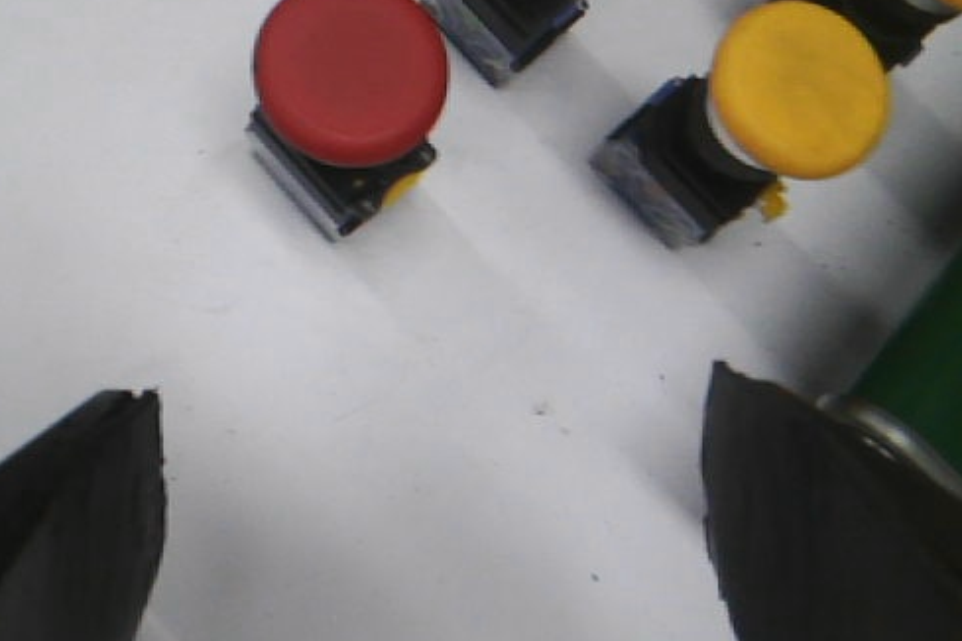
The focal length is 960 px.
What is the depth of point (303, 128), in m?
0.182
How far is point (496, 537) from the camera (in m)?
0.244
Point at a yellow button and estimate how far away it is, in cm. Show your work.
Pixel: (799, 87)
Edges: (733, 24), (865, 156)
Size in the image = sqrt((865 - 733)^2 + (156 - 24)^2) = 187 px
Real size ≈ 3.8 cm
Distance from the camera = focal length * real size / size in the image = 960 * 3.8 / 187 = 19.5 cm
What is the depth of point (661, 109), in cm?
23.8
